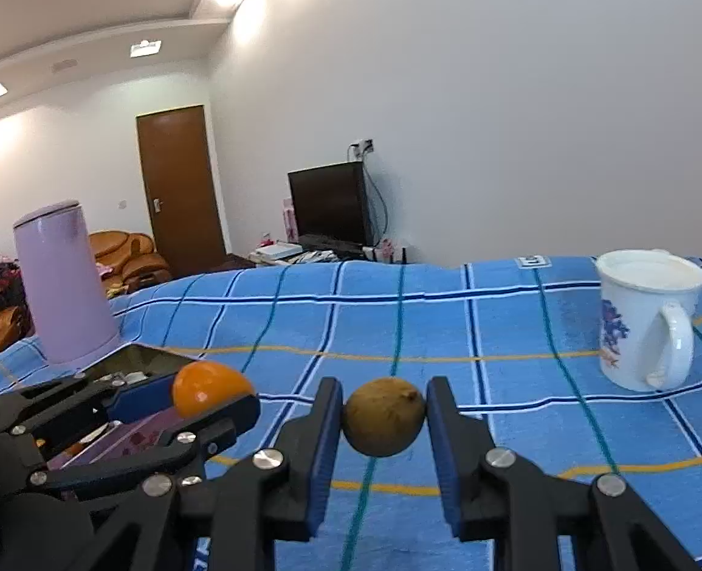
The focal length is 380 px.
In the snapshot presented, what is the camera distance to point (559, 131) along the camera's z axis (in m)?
1.056

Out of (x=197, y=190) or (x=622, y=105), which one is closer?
(x=622, y=105)

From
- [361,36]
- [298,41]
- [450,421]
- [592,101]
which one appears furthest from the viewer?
[298,41]

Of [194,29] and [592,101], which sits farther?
[194,29]

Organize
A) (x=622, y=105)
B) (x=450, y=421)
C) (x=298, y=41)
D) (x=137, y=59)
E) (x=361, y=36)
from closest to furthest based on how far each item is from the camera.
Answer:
(x=450, y=421), (x=622, y=105), (x=361, y=36), (x=298, y=41), (x=137, y=59)

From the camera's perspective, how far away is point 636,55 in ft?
2.381

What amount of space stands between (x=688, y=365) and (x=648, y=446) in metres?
0.062

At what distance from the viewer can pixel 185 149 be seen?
4.021m

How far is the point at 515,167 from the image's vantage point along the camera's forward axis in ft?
4.103

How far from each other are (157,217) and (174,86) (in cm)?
166.1

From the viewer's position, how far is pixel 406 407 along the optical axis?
4.40 inches

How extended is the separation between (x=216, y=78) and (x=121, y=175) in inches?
61.54

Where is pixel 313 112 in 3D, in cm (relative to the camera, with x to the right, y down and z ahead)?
(-26.1, -112.8, 224.5)

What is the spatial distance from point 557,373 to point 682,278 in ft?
0.441

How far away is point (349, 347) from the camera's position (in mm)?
377

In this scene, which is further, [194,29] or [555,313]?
[194,29]

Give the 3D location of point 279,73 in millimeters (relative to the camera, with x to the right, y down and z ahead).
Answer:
(-571, -1601, 2474)

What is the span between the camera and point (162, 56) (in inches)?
136.72

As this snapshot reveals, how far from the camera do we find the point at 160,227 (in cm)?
401.6

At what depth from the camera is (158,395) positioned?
0.164 m

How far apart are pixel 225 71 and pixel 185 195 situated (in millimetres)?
1549

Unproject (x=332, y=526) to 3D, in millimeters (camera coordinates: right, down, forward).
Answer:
(-13, 134, 177)

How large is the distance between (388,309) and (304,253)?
78.77 inches
